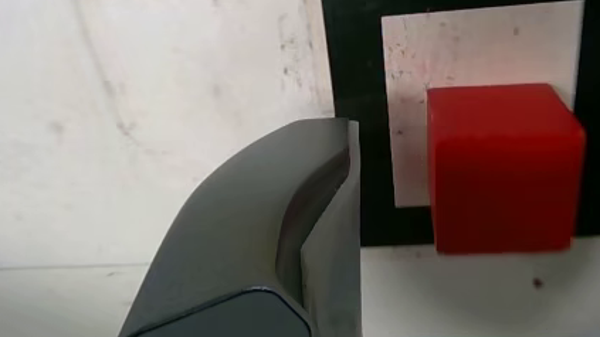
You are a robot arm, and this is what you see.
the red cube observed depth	6 inches
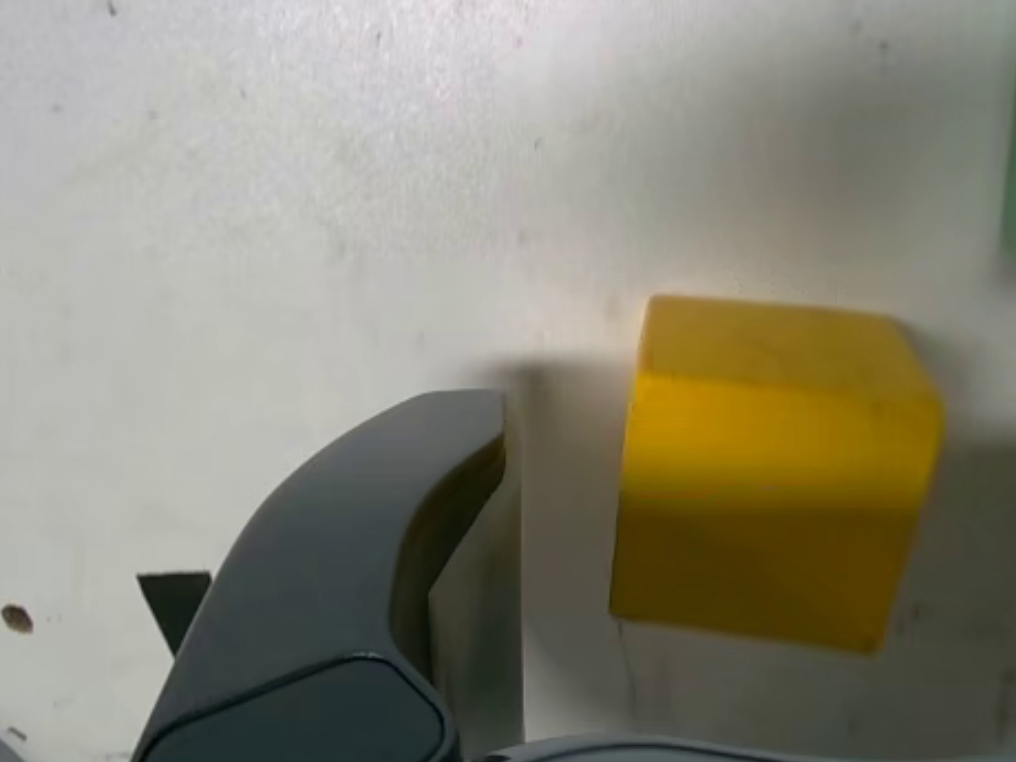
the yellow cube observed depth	4 inches
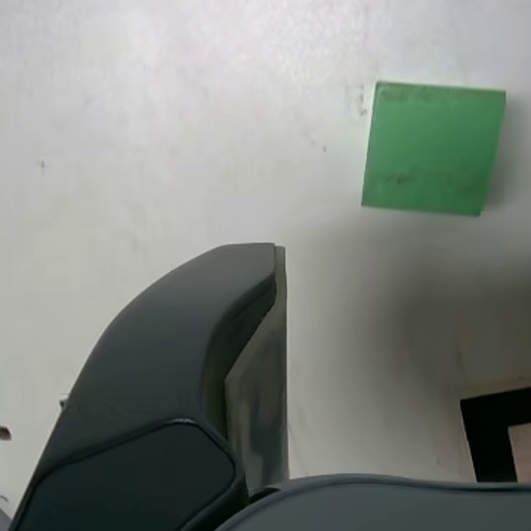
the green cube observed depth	7 inches
